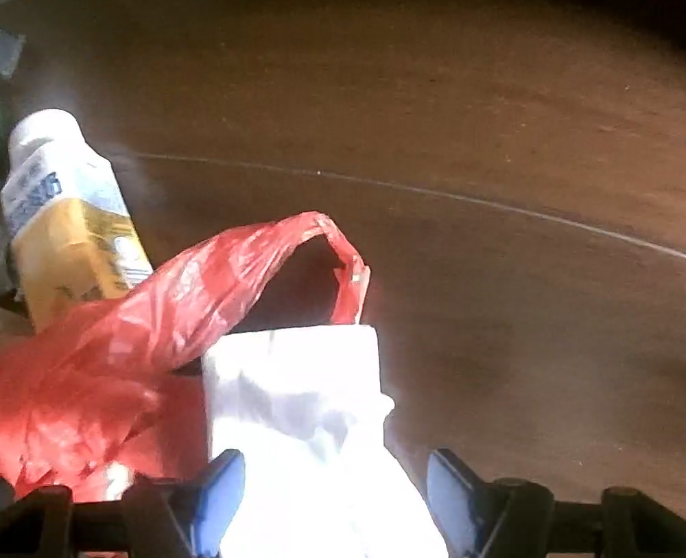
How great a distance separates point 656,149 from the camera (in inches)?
7.25

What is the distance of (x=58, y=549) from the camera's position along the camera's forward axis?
0.06m

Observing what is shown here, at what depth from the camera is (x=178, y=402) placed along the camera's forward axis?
0.17 m

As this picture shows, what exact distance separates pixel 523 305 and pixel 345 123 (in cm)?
10.7

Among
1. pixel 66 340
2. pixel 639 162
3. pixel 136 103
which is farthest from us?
pixel 136 103

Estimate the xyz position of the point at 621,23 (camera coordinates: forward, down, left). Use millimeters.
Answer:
(194, -125, -130)

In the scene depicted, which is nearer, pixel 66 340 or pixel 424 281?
pixel 66 340

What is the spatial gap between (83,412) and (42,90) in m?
0.22

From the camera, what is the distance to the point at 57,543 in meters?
0.06

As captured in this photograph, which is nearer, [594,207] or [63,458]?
[63,458]

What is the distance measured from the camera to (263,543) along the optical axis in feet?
0.52

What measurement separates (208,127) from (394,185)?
95mm

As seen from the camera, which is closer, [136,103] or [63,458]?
[63,458]

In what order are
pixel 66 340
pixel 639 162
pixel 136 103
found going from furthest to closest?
1. pixel 136 103
2. pixel 639 162
3. pixel 66 340

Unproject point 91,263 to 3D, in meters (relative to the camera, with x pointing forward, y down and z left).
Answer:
(0.183, -0.008, 0.098)

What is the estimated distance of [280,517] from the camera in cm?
16.1

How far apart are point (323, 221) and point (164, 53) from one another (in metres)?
0.15

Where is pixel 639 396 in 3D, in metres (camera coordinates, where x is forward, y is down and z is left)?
(0.173, 0.043, -0.117)

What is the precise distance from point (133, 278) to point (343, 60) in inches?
5.32

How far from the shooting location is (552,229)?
7.51 inches

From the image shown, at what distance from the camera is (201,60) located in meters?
0.24

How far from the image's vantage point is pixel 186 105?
0.24m

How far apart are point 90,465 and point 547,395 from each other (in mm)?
181
